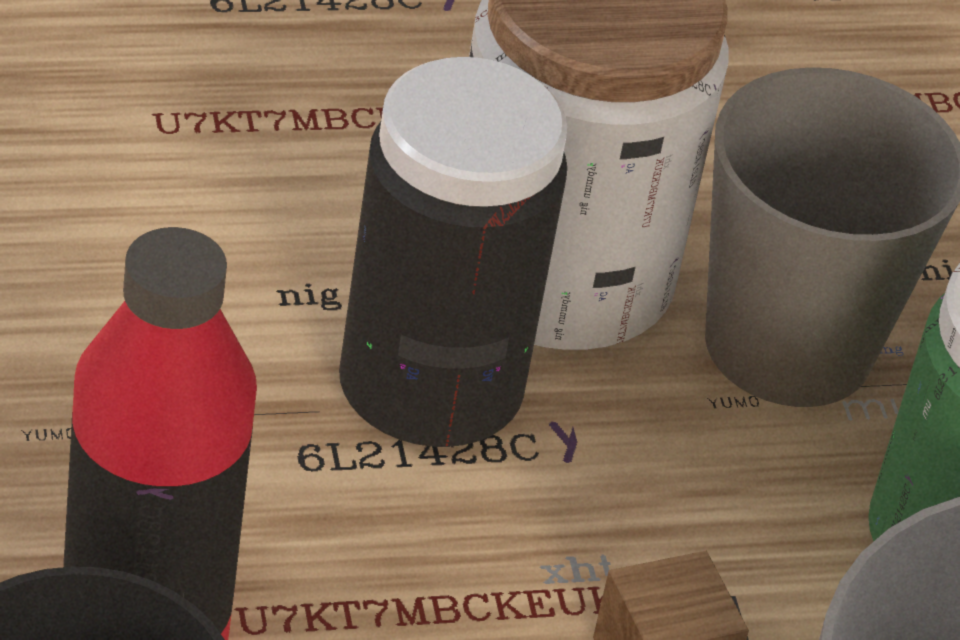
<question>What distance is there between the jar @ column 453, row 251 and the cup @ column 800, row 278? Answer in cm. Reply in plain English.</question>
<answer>The jar @ column 453, row 251 and the cup @ column 800, row 278 are 13 centimetres apart.</answer>
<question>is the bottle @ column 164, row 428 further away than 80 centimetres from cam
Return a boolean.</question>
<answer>True</answer>
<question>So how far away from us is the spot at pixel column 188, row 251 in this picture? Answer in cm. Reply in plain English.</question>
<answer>From the lens, the spot at pixel column 188, row 251 is about 98 centimetres away.</answer>
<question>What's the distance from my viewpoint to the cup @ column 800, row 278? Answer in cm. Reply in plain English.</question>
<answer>The cup @ column 800, row 278 appears at a camera distance of 115 centimetres.</answer>
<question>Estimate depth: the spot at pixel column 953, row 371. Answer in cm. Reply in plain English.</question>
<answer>The scene depth at the spot at pixel column 953, row 371 is 109 centimetres.</answer>
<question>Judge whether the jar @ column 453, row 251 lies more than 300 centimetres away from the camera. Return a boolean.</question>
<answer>False</answer>
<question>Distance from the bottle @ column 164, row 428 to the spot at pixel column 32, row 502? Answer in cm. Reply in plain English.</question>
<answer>The 3D distance between the spot at pixel column 32, row 502 and the bottle @ column 164, row 428 comes to 15 centimetres.</answer>
